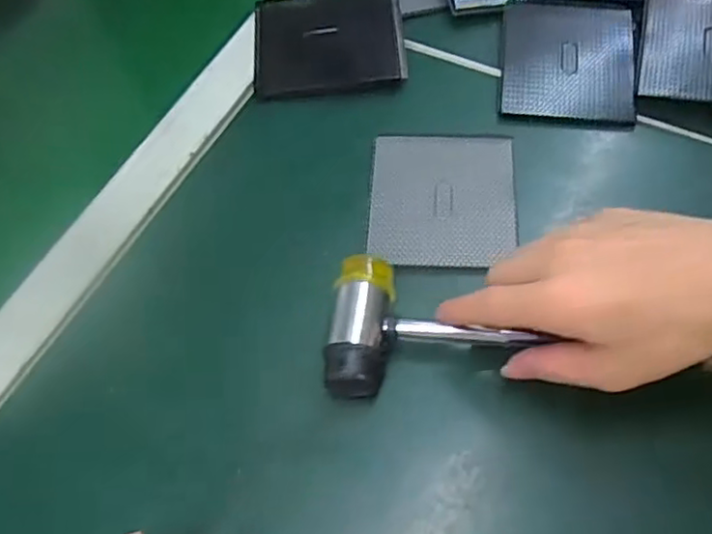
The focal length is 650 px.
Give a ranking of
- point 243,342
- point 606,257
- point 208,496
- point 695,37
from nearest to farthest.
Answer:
point 606,257 < point 208,496 < point 243,342 < point 695,37

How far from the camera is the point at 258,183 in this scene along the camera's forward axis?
0.470m

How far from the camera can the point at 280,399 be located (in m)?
0.385

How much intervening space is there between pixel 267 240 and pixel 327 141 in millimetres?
88

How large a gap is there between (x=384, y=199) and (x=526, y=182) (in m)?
0.100

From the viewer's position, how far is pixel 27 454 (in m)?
0.391

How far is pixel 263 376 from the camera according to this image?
39.6 cm

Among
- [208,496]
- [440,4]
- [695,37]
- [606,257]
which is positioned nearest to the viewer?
[606,257]

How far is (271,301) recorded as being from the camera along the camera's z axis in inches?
16.66

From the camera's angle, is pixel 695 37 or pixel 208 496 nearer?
pixel 208 496

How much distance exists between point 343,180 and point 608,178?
18.6 centimetres

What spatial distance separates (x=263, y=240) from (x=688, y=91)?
31.8cm

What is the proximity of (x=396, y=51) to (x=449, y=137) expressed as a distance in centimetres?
8.5

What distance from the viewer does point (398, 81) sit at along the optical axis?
1.609 feet

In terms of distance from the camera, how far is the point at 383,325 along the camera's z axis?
1.217ft

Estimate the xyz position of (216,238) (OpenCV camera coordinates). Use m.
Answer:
(-0.091, -0.018, 0.450)

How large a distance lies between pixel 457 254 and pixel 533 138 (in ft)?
0.375

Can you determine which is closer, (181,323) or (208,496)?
(208,496)

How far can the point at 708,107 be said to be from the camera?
0.443 meters

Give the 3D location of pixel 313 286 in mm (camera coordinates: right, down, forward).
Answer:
(-26, 13, 424)

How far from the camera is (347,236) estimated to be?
43.8 cm

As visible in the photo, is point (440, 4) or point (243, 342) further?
point (440, 4)

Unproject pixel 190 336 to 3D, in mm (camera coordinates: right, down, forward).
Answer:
(-101, 43, 414)
